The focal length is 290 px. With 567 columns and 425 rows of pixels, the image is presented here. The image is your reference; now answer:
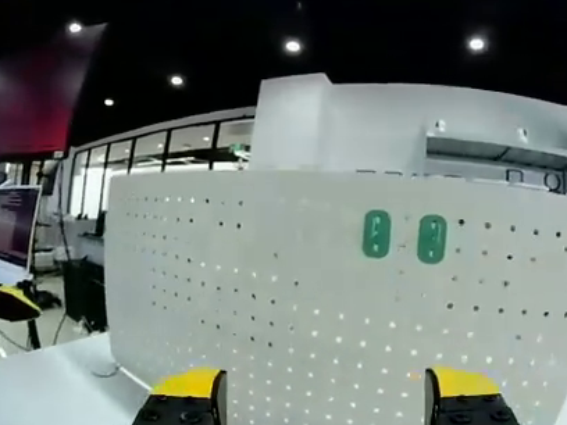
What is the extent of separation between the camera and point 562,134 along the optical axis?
5.984ft

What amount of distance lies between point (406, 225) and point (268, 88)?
2993 millimetres

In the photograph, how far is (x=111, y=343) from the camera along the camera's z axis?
0.47 meters

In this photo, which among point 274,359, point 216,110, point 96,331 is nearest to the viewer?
point 274,359

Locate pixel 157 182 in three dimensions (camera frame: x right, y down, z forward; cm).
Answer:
(-18.6, -4.6, 40.5)

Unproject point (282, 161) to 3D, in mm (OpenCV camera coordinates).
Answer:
(-12, -478, 2751)

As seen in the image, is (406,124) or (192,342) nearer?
(192,342)

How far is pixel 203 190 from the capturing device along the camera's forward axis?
36.0cm

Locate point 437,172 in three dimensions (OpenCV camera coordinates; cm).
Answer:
(136.8, -38.1, 237.9)

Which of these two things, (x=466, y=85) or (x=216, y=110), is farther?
(x=216, y=110)

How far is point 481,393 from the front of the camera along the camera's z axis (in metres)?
0.06

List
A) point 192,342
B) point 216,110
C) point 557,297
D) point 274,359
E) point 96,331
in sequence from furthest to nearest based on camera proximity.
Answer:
1. point 216,110
2. point 96,331
3. point 192,342
4. point 274,359
5. point 557,297

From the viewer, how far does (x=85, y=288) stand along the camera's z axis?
6.826 ft

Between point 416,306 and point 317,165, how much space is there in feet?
8.25

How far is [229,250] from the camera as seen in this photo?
336mm

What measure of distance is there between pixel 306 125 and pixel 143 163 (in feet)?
11.17

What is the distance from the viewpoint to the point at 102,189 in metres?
5.00

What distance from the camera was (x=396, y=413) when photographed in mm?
237

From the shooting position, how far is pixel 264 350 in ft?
1.02

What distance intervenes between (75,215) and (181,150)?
9.797ft

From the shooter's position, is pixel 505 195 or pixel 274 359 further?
pixel 274 359

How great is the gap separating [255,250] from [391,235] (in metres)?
0.15

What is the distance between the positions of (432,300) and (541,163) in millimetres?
2638
